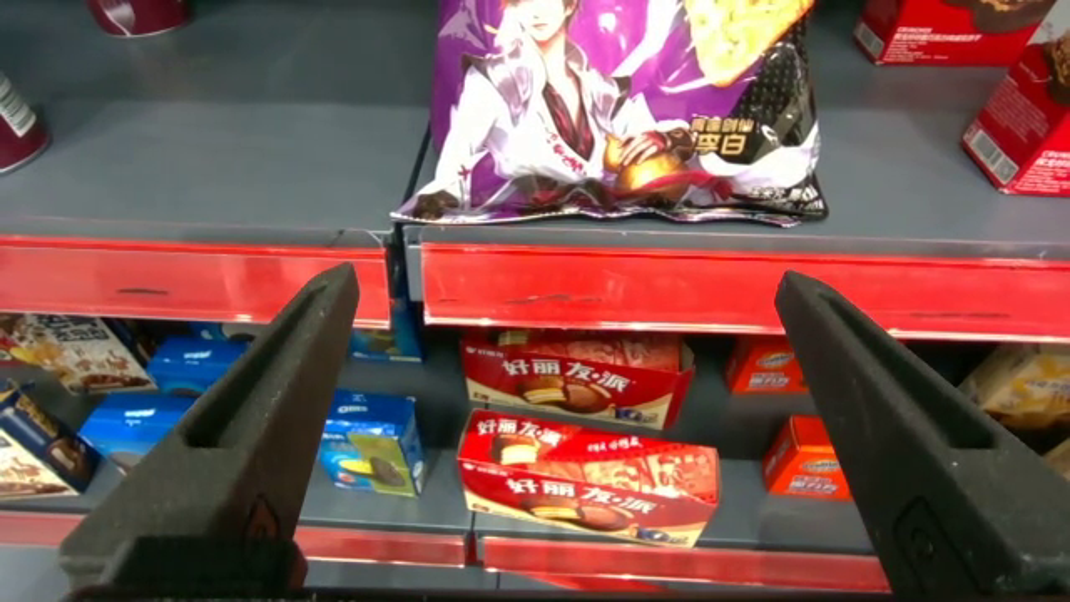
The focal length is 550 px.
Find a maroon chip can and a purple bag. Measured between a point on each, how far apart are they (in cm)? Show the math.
Maroon chip can: pixel (30, 132), depth ≈ 29.1 cm
Purple bag: pixel (622, 109), depth ≈ 20.7 cm
Difference in the image plane ≈ 30.1 cm
Depth difference = 29.1 - 20.7 = 8.4 cm
Straight-line distance = √(difference in the image plane² + depth difference²) = √(30.1² + 8.4²) = 31.3 cm
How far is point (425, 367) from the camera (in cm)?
66.2
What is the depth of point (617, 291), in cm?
24.8
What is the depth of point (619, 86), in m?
0.204
